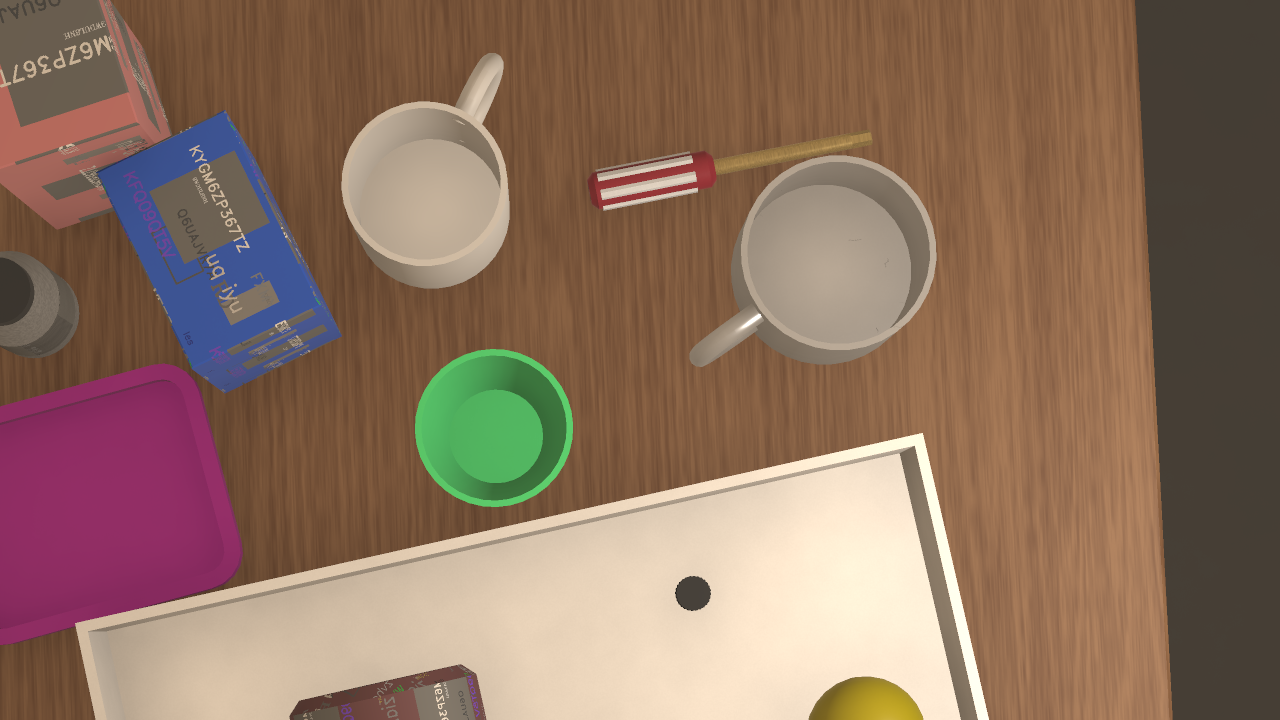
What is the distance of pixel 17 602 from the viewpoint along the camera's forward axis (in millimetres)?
1726

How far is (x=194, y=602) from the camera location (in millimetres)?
1656

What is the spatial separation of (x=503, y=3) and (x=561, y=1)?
0.028 meters

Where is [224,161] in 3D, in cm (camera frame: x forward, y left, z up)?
(158.1, 18.2, 8.7)

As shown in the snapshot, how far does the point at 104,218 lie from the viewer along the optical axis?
1.743m

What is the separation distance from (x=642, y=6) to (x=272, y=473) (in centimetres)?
28.9

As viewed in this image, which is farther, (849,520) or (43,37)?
(849,520)

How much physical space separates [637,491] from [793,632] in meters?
0.101

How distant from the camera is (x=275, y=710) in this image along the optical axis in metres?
1.725

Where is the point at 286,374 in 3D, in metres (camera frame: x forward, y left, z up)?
(1.740, 0.171, -0.007)

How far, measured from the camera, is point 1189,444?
2407 mm

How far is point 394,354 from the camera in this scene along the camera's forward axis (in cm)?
174.2

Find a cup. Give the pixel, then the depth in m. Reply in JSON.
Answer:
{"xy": [494, 428], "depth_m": 1.737}

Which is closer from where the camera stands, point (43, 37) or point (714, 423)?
point (43, 37)

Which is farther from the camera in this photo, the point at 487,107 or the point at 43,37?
the point at 487,107

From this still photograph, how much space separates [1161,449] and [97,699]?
966 mm

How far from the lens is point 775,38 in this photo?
1.759m

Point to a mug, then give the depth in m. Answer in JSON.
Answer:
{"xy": [828, 263], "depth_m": 1.747}

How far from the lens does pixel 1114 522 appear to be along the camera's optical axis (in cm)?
174.5
